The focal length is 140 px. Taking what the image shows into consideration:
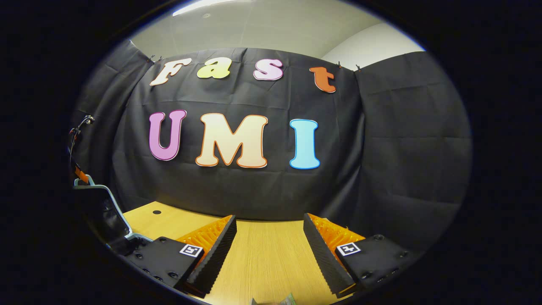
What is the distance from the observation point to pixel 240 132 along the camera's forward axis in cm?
64.0

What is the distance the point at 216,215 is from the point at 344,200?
77.6 cm

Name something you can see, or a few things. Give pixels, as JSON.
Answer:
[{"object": "green-and-white packet", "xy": [279, 300]}, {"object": "lid", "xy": [101, 207]}, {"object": "table", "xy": [262, 262]}]

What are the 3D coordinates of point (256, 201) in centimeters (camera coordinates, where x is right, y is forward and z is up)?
(-7.1, 64.2, -26.0)

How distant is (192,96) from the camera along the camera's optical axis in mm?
597

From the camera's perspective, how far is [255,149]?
2.120ft

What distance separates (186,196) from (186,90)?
2.252 feet

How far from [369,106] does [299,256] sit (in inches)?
43.30

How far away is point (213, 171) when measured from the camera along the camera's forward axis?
60.8 cm

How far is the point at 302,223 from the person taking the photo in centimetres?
65.0

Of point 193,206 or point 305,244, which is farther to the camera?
point 193,206

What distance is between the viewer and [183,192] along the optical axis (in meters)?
0.582

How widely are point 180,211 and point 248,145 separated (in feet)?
1.913

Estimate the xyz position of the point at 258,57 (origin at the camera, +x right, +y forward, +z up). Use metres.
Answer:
(-0.088, 0.704, 0.789)

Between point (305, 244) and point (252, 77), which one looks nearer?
point (305, 244)

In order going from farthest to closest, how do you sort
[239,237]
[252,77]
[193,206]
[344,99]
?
[344,99], [252,77], [193,206], [239,237]

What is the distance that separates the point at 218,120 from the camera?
0.616 m

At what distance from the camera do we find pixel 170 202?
579 millimetres
